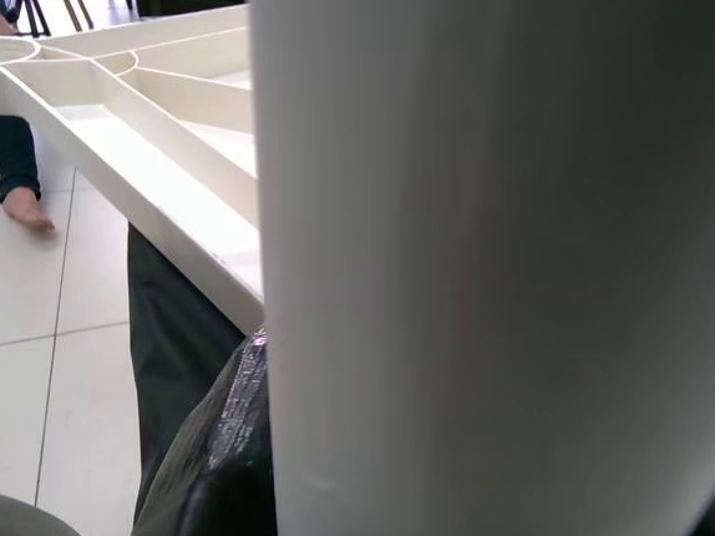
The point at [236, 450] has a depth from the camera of 62 mm.
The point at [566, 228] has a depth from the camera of 48 mm.
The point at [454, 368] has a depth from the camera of 56 mm.
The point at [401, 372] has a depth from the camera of 59 mm.
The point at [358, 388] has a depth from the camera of 61 mm.
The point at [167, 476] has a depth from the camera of 62 mm.
